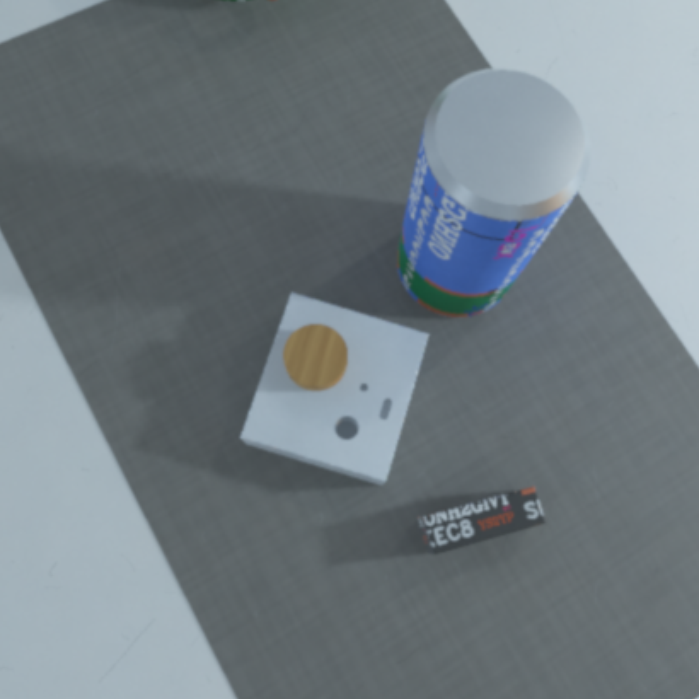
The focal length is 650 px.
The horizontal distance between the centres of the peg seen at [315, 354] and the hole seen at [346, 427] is 4 centimeters.
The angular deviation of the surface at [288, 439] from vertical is 90°.
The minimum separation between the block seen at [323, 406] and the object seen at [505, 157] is 2 centimeters.
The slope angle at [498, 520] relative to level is 0°.
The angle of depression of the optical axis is 74°.
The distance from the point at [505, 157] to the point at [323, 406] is 14 centimeters.
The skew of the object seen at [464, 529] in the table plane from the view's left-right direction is 14°.
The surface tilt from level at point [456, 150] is 0°.
